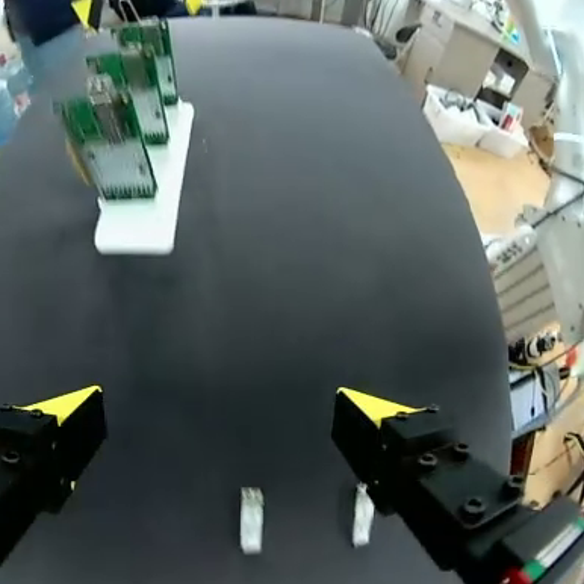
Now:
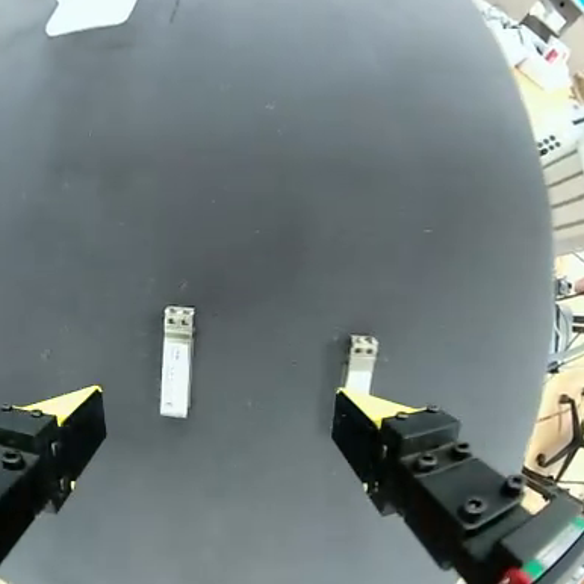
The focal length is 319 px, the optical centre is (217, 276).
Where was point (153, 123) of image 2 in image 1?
[216, 366]
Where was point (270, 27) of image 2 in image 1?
[290, 263]
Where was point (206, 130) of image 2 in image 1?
[256, 372]
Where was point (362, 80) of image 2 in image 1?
[360, 306]
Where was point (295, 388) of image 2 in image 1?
[328, 525]
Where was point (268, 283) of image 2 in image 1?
[306, 471]
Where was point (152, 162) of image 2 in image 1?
[221, 399]
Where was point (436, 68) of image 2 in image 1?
[415, 267]
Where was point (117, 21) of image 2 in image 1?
[163, 250]
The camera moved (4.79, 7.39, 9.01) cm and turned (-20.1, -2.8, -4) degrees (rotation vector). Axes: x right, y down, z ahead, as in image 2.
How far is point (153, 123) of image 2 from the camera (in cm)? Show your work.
Match in image 1: (216, 366)
Lens distortion: too large to triangulate
Depth by eye ≈ 17.1 cm
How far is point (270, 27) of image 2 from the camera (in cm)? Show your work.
Match in image 1: (290, 263)
Lens distortion: too large to triangulate
Depth by eye ≈ 17.6 cm
